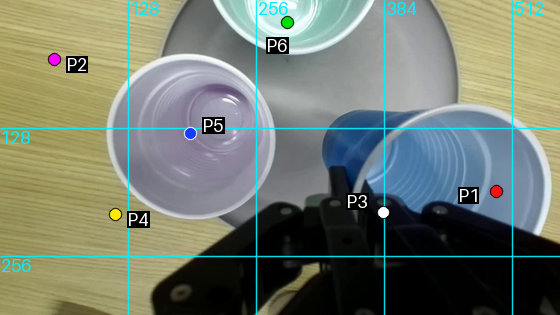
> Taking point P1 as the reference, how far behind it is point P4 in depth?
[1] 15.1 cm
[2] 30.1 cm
[1] 15.1 cm
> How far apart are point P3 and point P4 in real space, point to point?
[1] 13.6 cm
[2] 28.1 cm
[2] 28.1 cm
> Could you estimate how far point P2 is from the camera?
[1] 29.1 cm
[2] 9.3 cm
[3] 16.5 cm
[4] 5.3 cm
[1] 29.1 cm
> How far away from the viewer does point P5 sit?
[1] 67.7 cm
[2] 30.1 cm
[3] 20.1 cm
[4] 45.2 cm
[2] 30.1 cm
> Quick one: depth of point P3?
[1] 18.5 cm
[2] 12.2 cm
[2] 12.2 cm
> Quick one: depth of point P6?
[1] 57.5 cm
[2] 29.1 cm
[2] 29.1 cm
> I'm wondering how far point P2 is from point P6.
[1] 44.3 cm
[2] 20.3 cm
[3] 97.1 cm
[2] 20.3 cm
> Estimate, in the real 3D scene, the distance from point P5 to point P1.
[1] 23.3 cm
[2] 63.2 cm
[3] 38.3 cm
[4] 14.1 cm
[1] 23.3 cm
